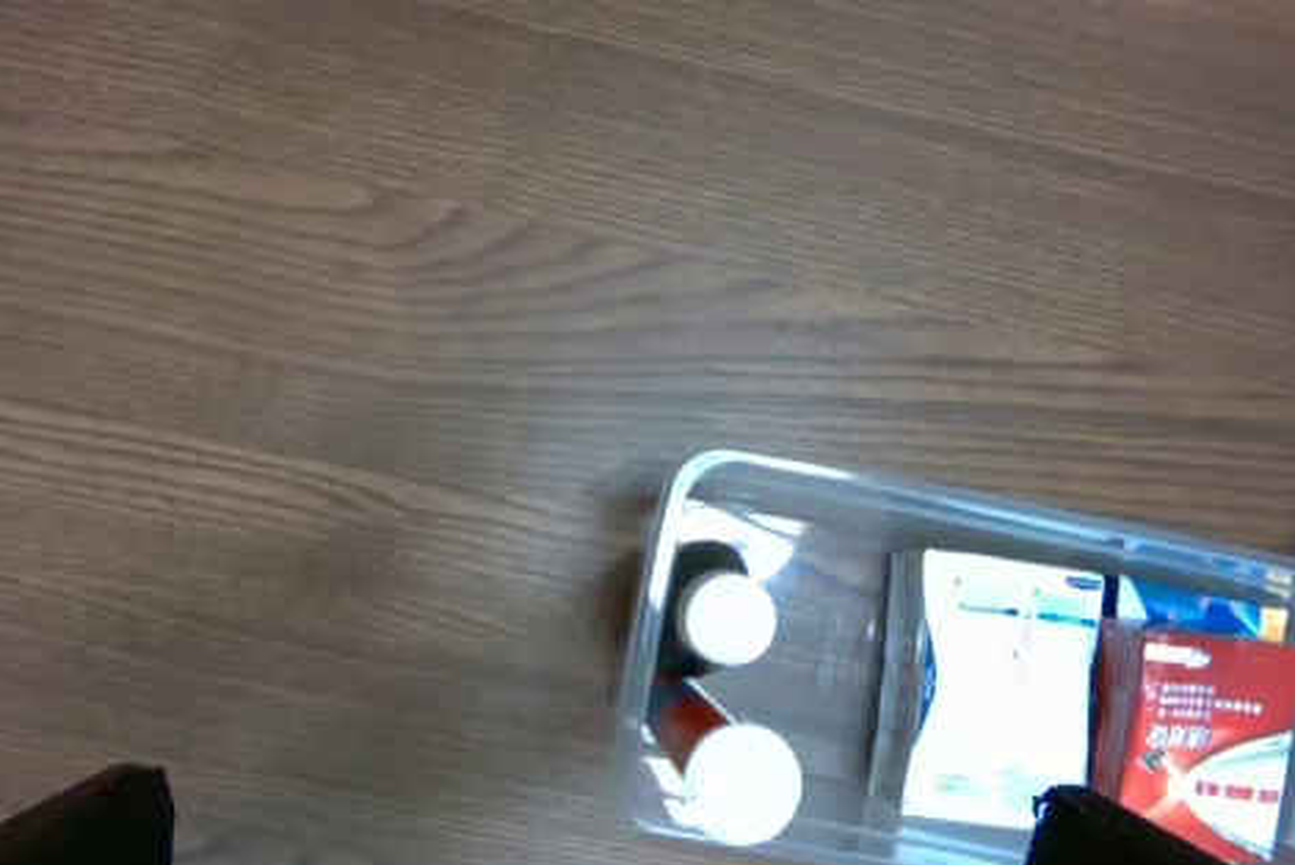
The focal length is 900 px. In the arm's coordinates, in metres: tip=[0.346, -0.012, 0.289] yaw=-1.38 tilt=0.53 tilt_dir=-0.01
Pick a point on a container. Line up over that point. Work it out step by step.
Container: at (818, 523)
Spot straight below the gripper: (511, 620)
Offset right in the picture ≈ 0.137 m
Offset up in the picture ≈ 0.045 m
Picture right, in the arm's axes = (cos(yaw), sin(yaw)) = (cos(-1.38), sin(-1.38)) = (0.190, -0.982)
Picture up, in the arm's axes = (-sin(yaw), cos(yaw)) = (0.982, 0.190)
Move = offset right × picture right + offset up × picture up = 0.137 × (0.190, -0.982) + 0.045 × (0.982, 0.190) = (0.070, -0.126) m
Target = tip + move = (0.346, -0.012) + (0.070, -0.126) = (0.416, -0.138) m
Length of the move = √(0.070² + (-0.126)²) = 0.144 m
Already lined up (within 0.02 m)? 0.144 ≥ 0.02, so no
